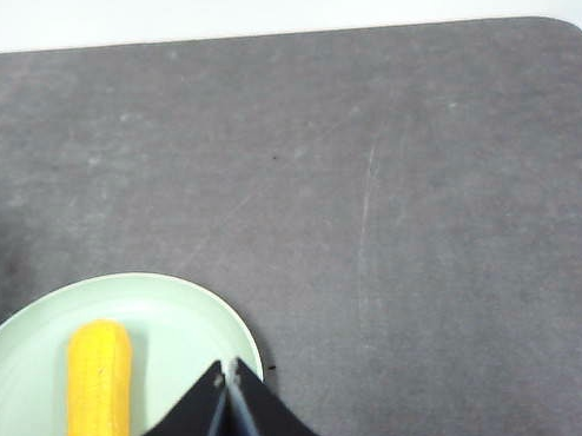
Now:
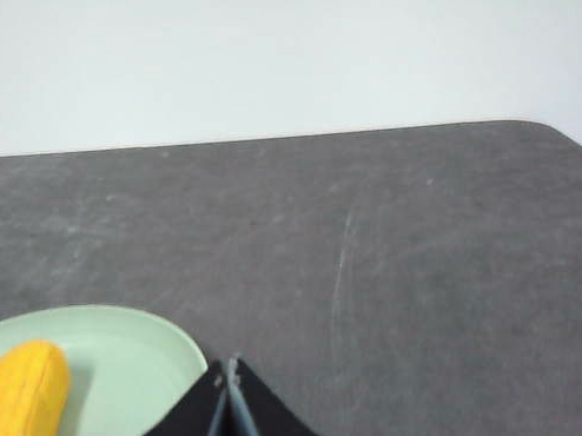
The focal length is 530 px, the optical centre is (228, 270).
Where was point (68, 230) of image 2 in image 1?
[90, 162]
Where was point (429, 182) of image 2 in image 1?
[451, 105]
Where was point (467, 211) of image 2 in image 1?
[487, 147]
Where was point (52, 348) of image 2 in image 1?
[115, 328]
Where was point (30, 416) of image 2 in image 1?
[112, 401]
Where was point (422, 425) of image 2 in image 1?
[439, 393]
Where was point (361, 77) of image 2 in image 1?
out of view
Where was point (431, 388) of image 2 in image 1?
[448, 356]
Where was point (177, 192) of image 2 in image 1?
[193, 112]
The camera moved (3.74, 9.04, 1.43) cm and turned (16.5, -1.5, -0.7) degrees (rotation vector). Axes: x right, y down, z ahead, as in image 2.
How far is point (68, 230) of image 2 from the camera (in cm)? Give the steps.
In image 1: (90, 162)
Lens distortion: small
With the camera's turn undone = (90, 162) rotated by (-16.5, 1.5, 0.7) degrees = (107, 315)
Disparity in y = 315 - 230 = 85 px
Pixels from centre = 315 - 270 = 45 px
Depth = (focal length * move down - pixels from centre * move ahead) / disparity = (530 * 9.04 - 45 * 1.43) / 85 = (4791.2 - 64.35) / 85 = 4726.85 / 85 = 55.6 cm
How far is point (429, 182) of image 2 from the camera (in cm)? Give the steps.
In image 1: (451, 105)
Lens distortion: small
With the camera's turn undone = (451, 105) rotated by (-16.5, 1.5, 0.7) degrees = (458, 264)
Disparity in y = 264 - 182 = 82 px
Pixels from centre = 264 - 270 = -6 px
Depth = (focal length * move down - pixels from centre * move ahead) / disparity = (530 * 9.04 - (-6) * 1.43) / 82 = (4791.2 - (-8.58)) / 82 = 4799.78 / 82 = 58.5 cm
